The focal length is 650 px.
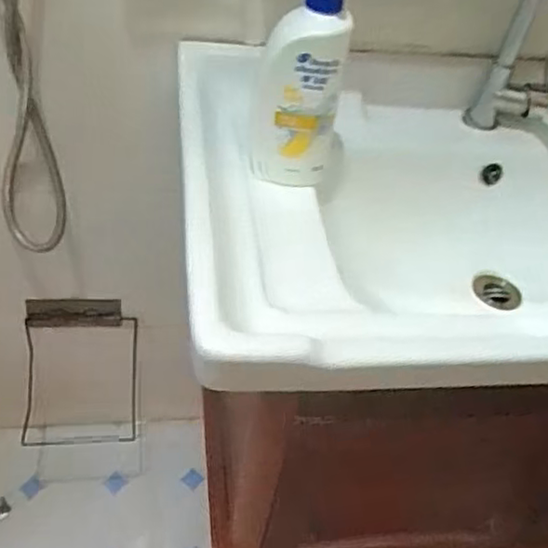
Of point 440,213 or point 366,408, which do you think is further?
point 440,213

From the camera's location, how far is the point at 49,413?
4.165ft

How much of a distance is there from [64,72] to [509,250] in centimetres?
62.8

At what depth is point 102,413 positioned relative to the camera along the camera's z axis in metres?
1.294

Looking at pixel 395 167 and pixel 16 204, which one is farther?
pixel 16 204

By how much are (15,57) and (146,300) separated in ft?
1.537

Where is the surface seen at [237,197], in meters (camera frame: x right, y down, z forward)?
(-0.042, -0.089, 0.750)

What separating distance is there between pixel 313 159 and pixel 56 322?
623mm

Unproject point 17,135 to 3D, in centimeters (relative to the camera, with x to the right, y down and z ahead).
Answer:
(-33.3, -18.0, 83.3)

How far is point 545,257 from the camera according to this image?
85.2cm

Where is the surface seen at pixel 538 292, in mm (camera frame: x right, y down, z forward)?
(340, 23, 845)

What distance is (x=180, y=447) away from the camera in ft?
4.297

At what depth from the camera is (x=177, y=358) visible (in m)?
1.203

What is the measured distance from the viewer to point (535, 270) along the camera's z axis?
850 mm

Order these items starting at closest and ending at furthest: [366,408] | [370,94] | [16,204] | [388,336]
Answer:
1. [388,336]
2. [366,408]
3. [370,94]
4. [16,204]

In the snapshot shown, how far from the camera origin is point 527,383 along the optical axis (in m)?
0.559

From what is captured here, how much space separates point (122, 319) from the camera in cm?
112.3

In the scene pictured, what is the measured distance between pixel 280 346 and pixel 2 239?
0.642 meters

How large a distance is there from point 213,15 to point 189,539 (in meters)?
0.870

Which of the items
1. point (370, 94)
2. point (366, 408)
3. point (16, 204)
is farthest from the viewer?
point (16, 204)

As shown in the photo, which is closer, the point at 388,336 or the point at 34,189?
the point at 388,336

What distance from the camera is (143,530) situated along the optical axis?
3.869 ft

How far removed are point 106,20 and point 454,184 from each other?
481 millimetres
